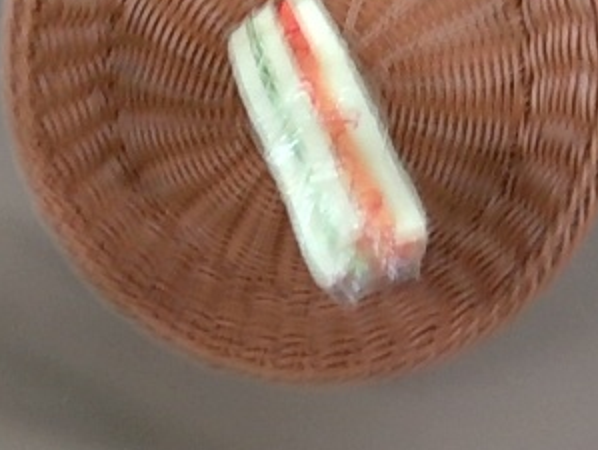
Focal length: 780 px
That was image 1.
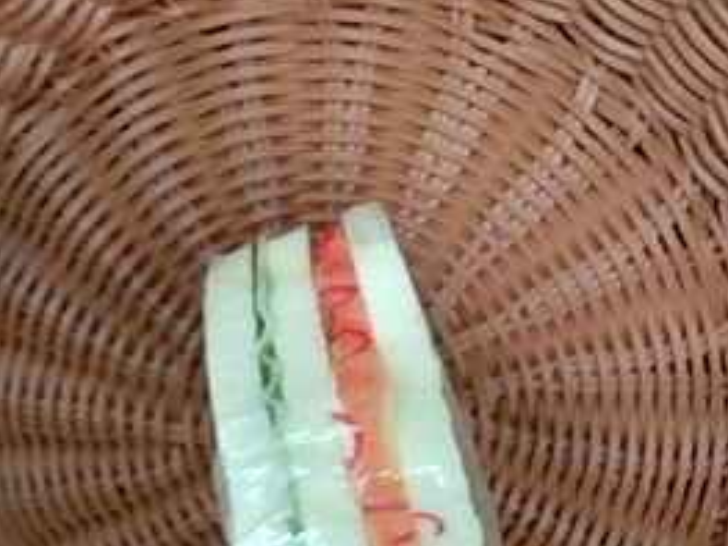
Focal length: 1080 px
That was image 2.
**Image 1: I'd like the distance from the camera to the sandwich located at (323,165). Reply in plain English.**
The sandwich located at (323,165) sits about 331 millimetres away.

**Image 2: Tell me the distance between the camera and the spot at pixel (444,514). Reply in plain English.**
The spot at pixel (444,514) sits about 211 millimetres away.

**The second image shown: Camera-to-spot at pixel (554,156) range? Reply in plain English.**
The camera is 273 millimetres from the spot at pixel (554,156).

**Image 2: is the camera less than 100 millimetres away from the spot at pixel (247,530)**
no

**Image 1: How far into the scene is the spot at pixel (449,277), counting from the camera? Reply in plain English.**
It's roughly 417 millimetres from the lens.

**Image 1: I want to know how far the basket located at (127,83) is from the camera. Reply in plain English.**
Roughly 423 millimetres from the viewpoint.

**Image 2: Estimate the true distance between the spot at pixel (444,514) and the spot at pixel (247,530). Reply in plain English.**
Estimated: 40 millimetres.

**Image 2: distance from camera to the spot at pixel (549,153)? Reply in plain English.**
273 millimetres.

